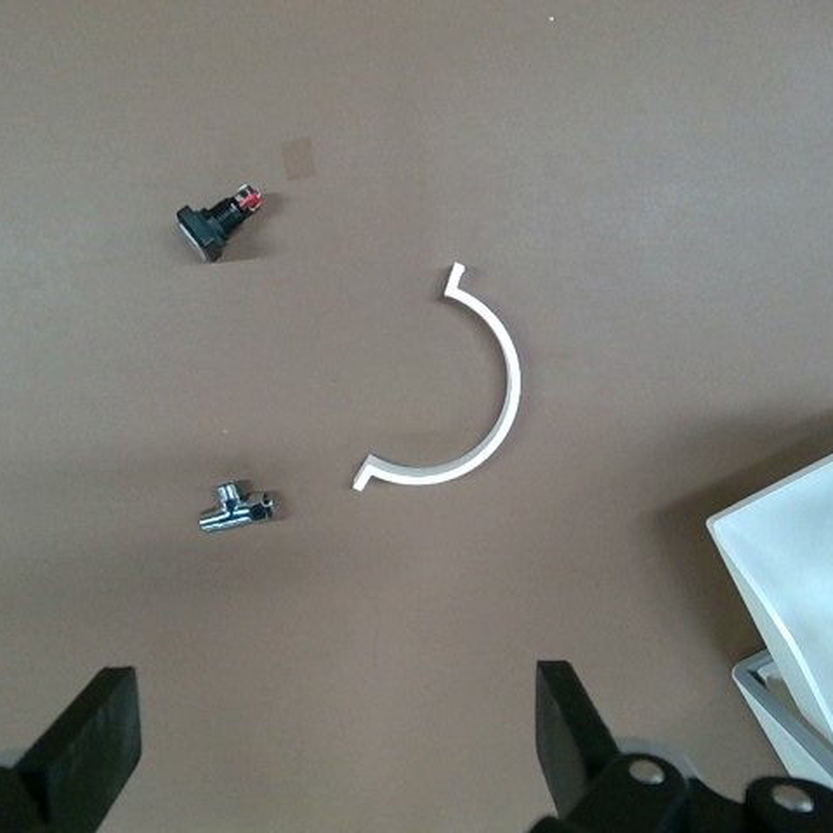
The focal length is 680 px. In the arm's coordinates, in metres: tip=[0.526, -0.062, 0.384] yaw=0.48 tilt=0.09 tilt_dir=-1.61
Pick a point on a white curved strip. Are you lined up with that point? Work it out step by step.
White curved strip: pixel (375, 467)
Going straight down, the gripper lands at: (393, 419)
Error right in the picture ≈ -0.014 m
Error up in the picture ≈ -0.036 m
Picture right, in the arm's axes = (cos(yaw), sin(yaw)) = (cos(0.48), sin(0.48)) = (0.887, 0.462)
Picture up, in the arm's axes = (-sin(yaw), cos(yaw)) = (-0.462, 0.887)
Move = error right * picture right + error up * picture up = -0.014 * (0.887, 0.462) + (-0.036) * (-0.462, 0.887) = (0.004, -0.038) m
Goal = tip + move = (0.526, -0.062) + (0.004, -0.038) = (0.530, -0.100) m
Distance to move = sqrt(0.004^2 + (-0.038)^2) = 0.038 m
Lined up (within 0.02 m)? 0.038 >= 0.02, so no
